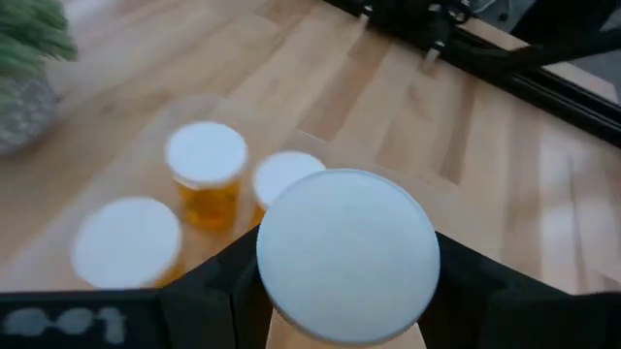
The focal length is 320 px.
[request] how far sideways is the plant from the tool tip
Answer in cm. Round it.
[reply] Left: 17 cm.
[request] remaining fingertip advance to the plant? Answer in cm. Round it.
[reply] 10 cm.
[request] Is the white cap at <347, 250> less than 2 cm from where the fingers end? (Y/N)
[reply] N.
